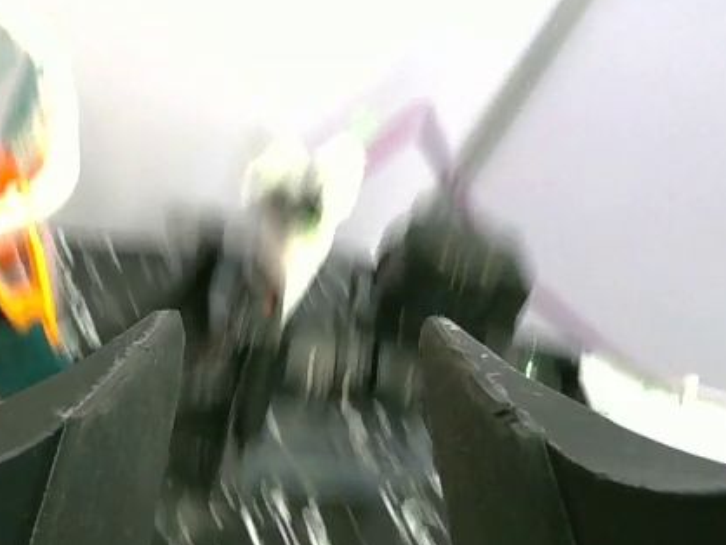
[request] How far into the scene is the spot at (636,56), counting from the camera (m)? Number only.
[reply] 0.997
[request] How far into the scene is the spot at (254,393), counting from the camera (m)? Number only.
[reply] 0.301
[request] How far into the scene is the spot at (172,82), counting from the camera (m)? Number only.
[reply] 0.824
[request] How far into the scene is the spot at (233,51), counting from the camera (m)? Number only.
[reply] 0.835
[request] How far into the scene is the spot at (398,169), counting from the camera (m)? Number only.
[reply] 1.148
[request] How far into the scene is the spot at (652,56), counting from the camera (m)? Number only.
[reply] 0.979
